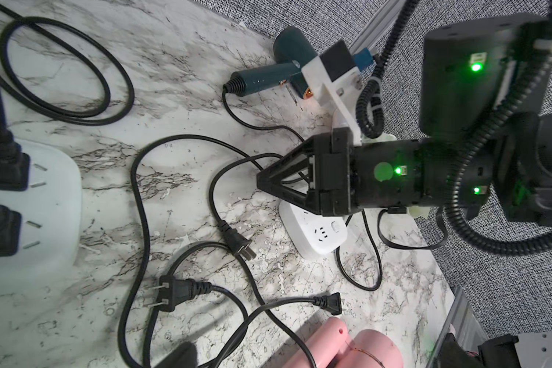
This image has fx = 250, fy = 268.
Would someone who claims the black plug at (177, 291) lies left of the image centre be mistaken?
No

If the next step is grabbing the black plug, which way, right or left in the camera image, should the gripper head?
Left

